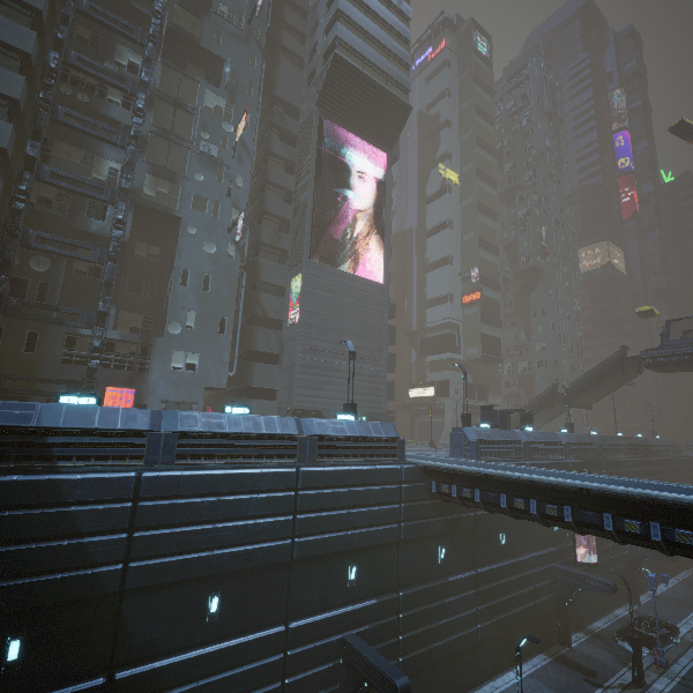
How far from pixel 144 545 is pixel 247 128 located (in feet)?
103

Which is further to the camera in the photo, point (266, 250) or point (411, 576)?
point (266, 250)

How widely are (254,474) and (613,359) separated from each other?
118ft

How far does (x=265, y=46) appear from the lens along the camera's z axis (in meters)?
37.2

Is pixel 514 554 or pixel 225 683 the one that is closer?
pixel 225 683

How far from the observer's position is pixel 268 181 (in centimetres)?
3375

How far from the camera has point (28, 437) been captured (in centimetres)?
1141

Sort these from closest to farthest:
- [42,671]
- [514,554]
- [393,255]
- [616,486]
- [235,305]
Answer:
[42,671]
[616,486]
[514,554]
[235,305]
[393,255]

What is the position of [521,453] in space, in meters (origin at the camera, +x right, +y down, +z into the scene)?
(12.56, 7.70, 26.25)

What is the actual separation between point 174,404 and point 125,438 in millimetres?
13060

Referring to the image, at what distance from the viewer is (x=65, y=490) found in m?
11.3

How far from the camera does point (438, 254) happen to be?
5760 cm

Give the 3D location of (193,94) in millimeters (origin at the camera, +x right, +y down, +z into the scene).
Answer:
(-11919, -19627, 29331)

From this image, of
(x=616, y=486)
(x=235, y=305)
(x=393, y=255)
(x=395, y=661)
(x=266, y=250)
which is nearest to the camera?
(x=616, y=486)

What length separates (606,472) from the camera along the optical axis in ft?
106

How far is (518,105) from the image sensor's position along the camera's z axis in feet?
245

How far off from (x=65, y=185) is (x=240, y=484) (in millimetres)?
20464

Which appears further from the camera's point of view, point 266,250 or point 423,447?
point 423,447

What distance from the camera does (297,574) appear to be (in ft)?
49.9

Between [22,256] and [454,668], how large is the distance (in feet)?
109

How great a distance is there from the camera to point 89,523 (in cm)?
1151

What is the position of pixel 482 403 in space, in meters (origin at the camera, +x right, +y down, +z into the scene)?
(20.34, 8.64, 54.99)

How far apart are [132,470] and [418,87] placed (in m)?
79.1
